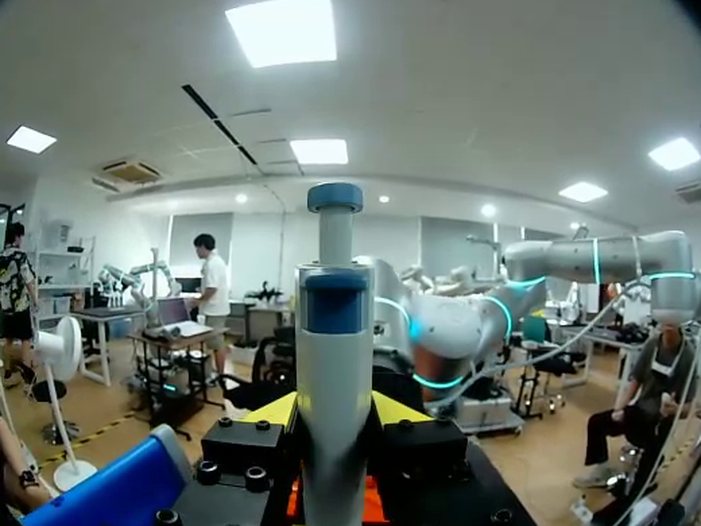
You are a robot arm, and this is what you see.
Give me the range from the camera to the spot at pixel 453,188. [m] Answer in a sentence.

In this image, the depth of the spot at pixel 453,188 is roughly 3.8 meters.

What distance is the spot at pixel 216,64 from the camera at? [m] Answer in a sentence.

The distance from the camera to the spot at pixel 216,64 is 1.5 meters.

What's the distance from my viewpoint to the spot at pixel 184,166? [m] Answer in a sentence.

The camera is separated from the spot at pixel 184,166 by 3.2 meters.

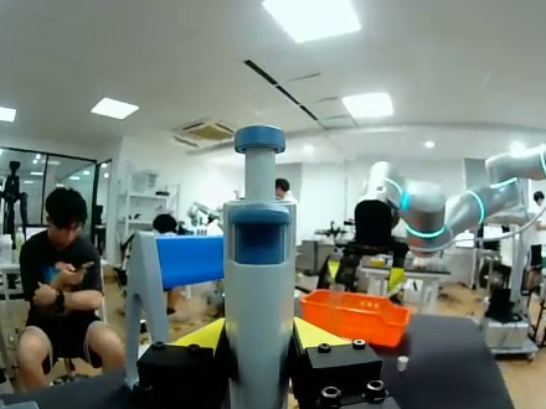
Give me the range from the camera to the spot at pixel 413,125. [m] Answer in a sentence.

In this image, the depth of the spot at pixel 413,125 is roughly 3.5 meters.

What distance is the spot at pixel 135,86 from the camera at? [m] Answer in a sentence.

The distance from the camera to the spot at pixel 135,86 is 2.7 meters.

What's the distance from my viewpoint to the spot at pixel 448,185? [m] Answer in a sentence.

The camera is separated from the spot at pixel 448,185 by 4.4 meters.

